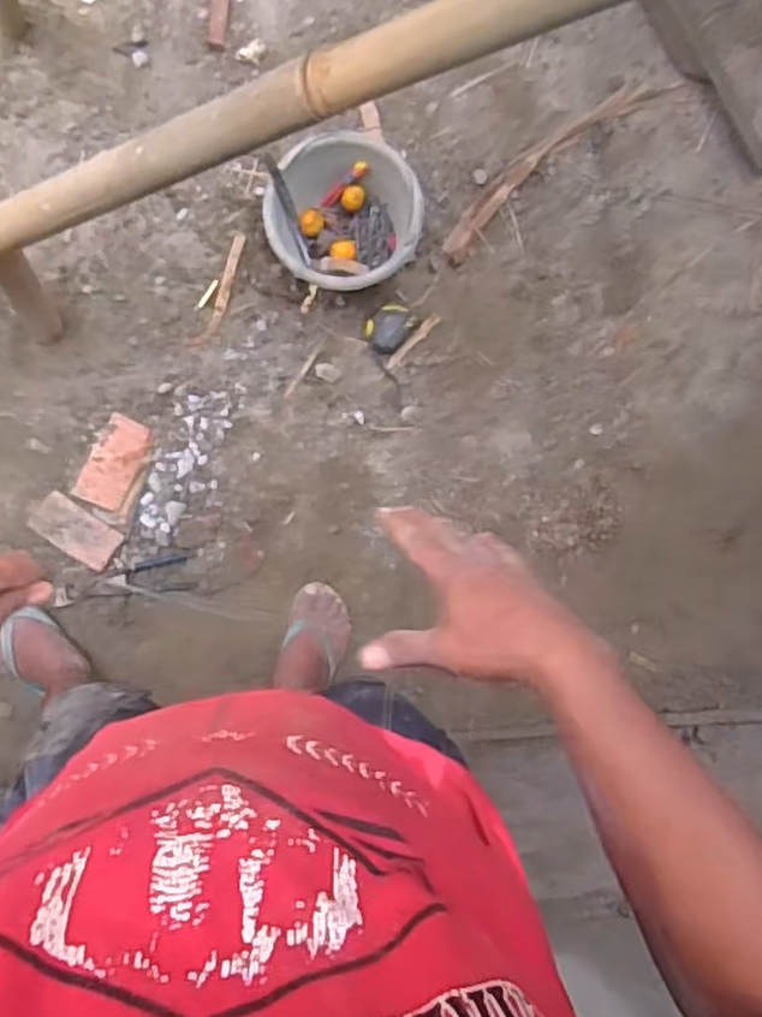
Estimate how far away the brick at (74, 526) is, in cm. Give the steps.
Edge pixels: (33, 505), (112, 558)
Actual size ≈ 15.8 cm
Size in the image = √((112 - 33)² + (558 - 505)²) = 95 px
Focal length ≈ 790 px
Depth = focal length × actual size / size in the image = 790 × 15.8 / 95 = 131.4 cm
